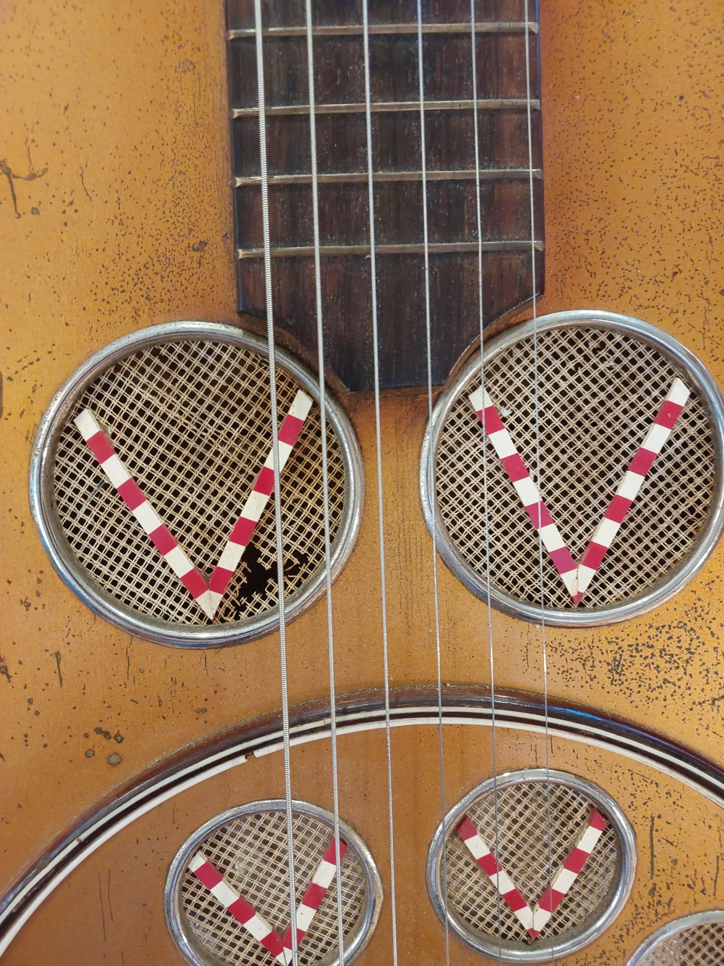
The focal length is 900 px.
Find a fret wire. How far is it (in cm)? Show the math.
Pixel: (394, 29)
Opposite edges: (226, 32), (536, 26)
Span in pixels = √((536 - 226)² + (32 - 26)²) = 310 px
Physical span ≈ 5.2 cm
Depth = focal length · physical span / span in pixels = 900 · 5.2 / 310 = 15.1 cm
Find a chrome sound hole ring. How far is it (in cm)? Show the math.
Pixel: (143, 614)
Opposite edges: (44, 414), (345, 559)
Span in pixels = √((345 - 44)² + (559 - 414)²) = 334 px
Physical span ≈ 5.9 cm
Depth = focal length · physical span / span in pixels = 900 · 5.9 / 334 = 15.9 cm
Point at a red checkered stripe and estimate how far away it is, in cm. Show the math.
Pixel: (257, 500)
Opposite edges: (212, 611), (305, 393)
Span in pixels = √((305 - 212)² + (611 - 393)²) = 237 px
Physical span ≈ 4.2 cm
Depth = focal length · physical span / span in pixels = 900 · 4.2 / 237 = 15.9 cm
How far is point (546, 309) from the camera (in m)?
0.161
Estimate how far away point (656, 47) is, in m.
0.158
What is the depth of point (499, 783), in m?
0.166
